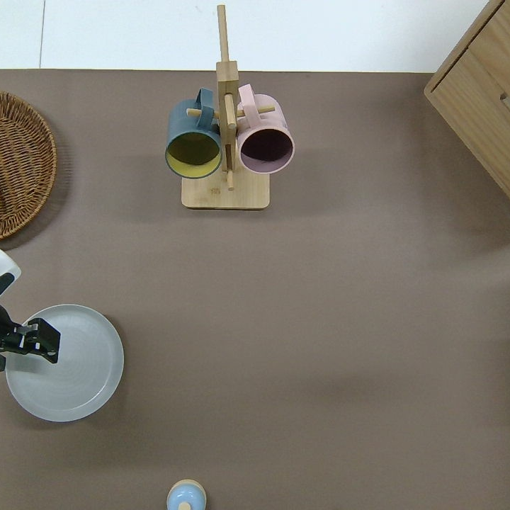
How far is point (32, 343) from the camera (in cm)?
68.3
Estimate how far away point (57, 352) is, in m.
0.729
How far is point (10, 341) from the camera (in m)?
0.654
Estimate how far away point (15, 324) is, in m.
0.652
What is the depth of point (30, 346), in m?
0.679
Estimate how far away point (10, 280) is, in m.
0.597
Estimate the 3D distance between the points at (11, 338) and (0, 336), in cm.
2.7
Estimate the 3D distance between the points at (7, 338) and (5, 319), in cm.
3.2
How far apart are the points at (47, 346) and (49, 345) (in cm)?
0.5
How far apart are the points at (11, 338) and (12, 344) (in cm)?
1.7
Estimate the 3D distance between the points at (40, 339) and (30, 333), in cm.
1.5
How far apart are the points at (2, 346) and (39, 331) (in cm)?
5.2
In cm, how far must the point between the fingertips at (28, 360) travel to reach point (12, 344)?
8.9
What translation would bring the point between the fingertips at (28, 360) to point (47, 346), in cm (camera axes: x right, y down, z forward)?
5.3, -3.4, -6.4
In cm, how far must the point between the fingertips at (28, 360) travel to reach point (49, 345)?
9.4
